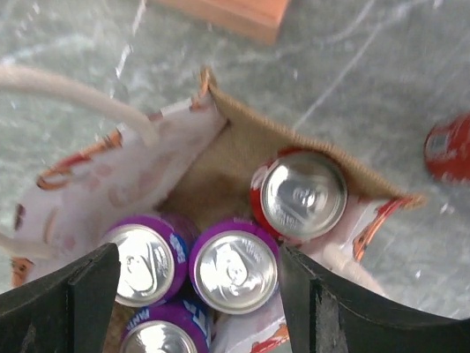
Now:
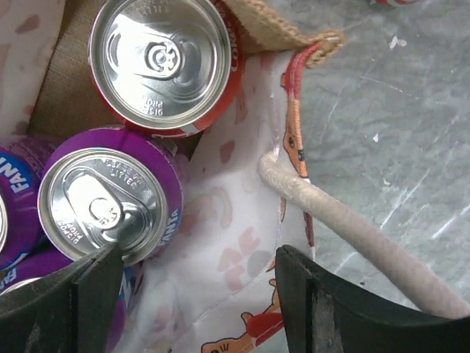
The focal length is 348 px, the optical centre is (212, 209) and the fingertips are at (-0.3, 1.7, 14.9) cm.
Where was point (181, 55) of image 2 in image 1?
[316, 197]
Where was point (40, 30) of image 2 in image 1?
[198, 145]
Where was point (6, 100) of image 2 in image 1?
[160, 183]
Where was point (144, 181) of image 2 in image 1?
[265, 258]
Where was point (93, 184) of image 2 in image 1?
[234, 256]
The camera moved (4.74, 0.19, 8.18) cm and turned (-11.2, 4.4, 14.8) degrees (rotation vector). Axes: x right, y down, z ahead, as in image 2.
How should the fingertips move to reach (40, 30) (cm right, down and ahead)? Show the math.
Match in image 1: (198, 145)
Lens distortion: small
Corrected for the turn = (198, 145) rotated by (11.2, -4.4, -14.8) degrees = (144, 81)
Disparity in x = 144 - 40 = 104 px
Pixels from centre = 144 - 212 = -68 px
Depth = (focal length * move right - pixels from centre * move ahead) / disparity = (348 * 4.74 - (-68) * 8.18) / 104 = (1649.52 - (-556.24)) / 104 = 2205.76 / 104 = 21.2 cm
Right of the camera ≈ -10.6 cm
Down from the camera ≈ -11.0 cm
From the fingertips = (right, down, depth) - fingertips = (-10.6, -11.0, 21.2) - (-0.3, 1.7, 14.9) = (-10.3, -12.7, 6.3) cm
Between the fingers? no
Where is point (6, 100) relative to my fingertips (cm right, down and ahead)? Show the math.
Match in image 1: (160, 183)
Lens distortion: small
Corrected for the turn = (160, 183) rotated by (11.2, -4.4, -14.8) degrees = (116, 131)
Disparity in x = 116 - 6 = 110 px
Pixels from centre = 116 - 212 = -96 px
Depth = (focal length * move right - pixels from centre * move ahead) / disparity = (348 * 4.74 - (-96) * 8.18) / 110 = (1649.52 - (-785.28)) / 110 = 2434.8 / 110 = 22.1 cm
Right of the camera ≈ -13.2 cm
Down from the camera ≈ -7.1 cm
From the fingertips = (right, down, depth) - fingertips = (-13.2, -7.1, 22.1) - (-0.3, 1.7, 14.9) = (-12.9, -8.8, 7.2) cm
Between the fingers? no
